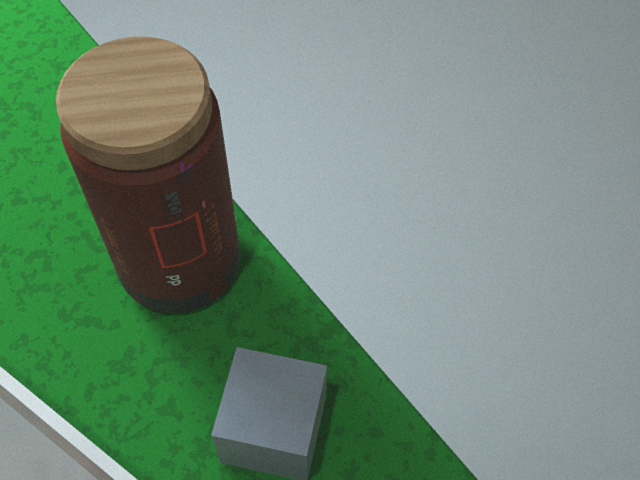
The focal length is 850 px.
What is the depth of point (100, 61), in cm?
36.2
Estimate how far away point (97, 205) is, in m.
0.381
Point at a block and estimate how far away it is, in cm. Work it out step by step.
Position in the image: (270, 414)
Opposite edges: (221, 402), (319, 424)
Size in the image = √((319 − 221)² + (424 − 402)²) = 100 px
Real size ≈ 4.7 cm
Depth = focal length × real size / size in the image = 850 × 4.7 / 100 = 40.0 cm
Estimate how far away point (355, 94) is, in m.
1.436
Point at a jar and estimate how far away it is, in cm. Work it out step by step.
Position in the image: (153, 169)
Opposite edges: (87, 201), (224, 146)
Size in the image = √((224 − 87)² + (201 − 146)²) = 148 px
Real size ≈ 6.6 cm
Depth = focal length × real size / size in the image = 850 × 6.6 / 148 = 37.9 cm
